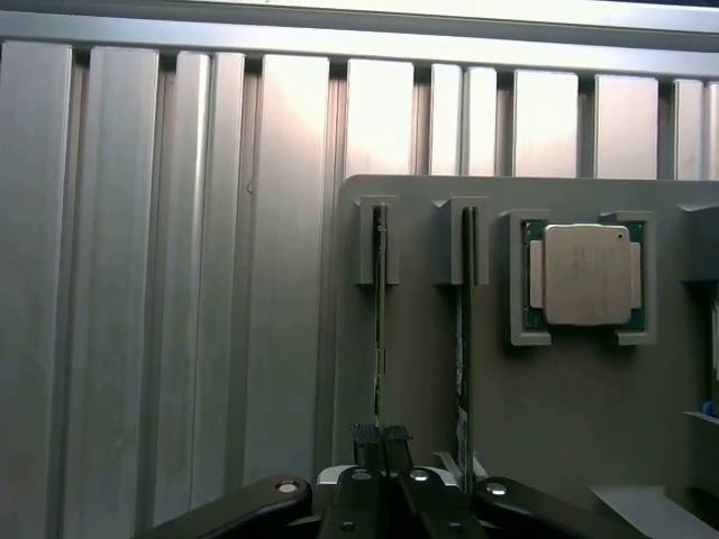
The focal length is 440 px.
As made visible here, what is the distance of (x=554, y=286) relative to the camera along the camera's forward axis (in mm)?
186

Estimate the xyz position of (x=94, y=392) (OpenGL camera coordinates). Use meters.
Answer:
(-0.119, -0.053, -0.198)

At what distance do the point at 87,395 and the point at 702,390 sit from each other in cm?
28.1

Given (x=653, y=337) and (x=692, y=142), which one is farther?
(x=692, y=142)

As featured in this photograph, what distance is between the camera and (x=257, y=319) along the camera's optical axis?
0.201 metres

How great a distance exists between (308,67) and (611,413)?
21.2 cm

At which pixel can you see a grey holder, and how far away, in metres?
(562, 416), 0.198 metres

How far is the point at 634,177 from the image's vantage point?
0.690 ft

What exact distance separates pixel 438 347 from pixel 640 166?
13.2 cm

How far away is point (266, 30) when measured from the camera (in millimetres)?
207

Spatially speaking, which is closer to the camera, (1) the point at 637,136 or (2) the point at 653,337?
(2) the point at 653,337

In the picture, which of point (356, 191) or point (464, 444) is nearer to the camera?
point (464, 444)

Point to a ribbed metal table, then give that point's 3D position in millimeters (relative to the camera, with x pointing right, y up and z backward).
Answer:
[170,281], at (-86, -3, -201)

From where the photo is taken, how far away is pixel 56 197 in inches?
7.89

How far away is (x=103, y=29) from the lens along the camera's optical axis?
0.203 metres

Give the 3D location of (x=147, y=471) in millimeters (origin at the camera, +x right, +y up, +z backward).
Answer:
(-95, -89, -198)

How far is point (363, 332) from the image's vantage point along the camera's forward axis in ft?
0.652

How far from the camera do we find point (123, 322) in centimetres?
19.9

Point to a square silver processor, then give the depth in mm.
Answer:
(586,274), 186 mm

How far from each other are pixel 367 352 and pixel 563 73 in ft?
0.537
